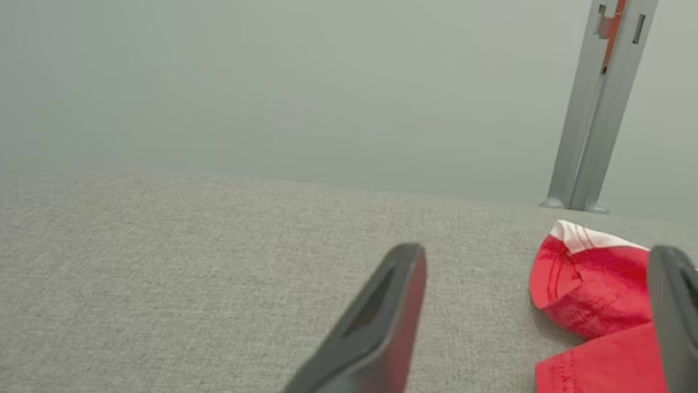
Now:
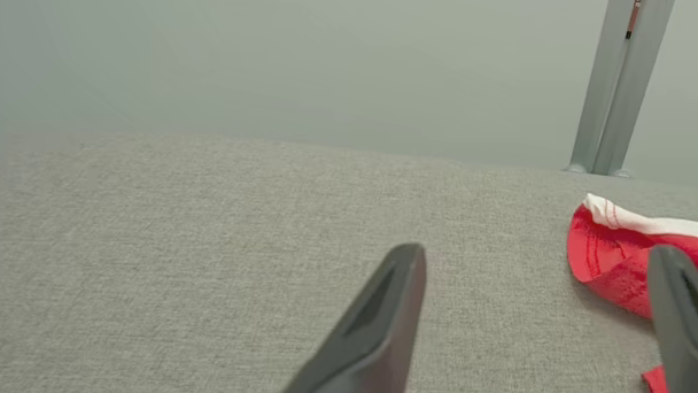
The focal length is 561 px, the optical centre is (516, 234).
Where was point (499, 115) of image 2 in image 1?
[479, 151]
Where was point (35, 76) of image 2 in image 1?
[26, 111]
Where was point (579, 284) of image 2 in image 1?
[540, 313]
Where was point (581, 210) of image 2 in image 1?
[549, 240]
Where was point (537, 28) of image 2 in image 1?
[515, 69]
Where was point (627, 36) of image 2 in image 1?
[600, 77]
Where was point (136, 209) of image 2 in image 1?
[127, 244]
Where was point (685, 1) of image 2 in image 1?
[655, 46]
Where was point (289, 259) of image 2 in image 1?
[272, 291]
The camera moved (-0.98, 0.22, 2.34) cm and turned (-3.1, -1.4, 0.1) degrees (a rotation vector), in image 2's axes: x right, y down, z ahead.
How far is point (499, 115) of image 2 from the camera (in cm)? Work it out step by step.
In image 1: (479, 151)
Lens distortion: small
Without the rotation = (479, 151) rotated by (3.1, 1.4, -0.1) degrees = (492, 120)
Shift in x = 492 - 499 = -7 px, too small to triangulate
Depth ≈ 71.5 cm
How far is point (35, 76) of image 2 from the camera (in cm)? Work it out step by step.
In image 1: (26, 111)
Lens distortion: too large to triangulate
Depth ≈ 63.5 cm
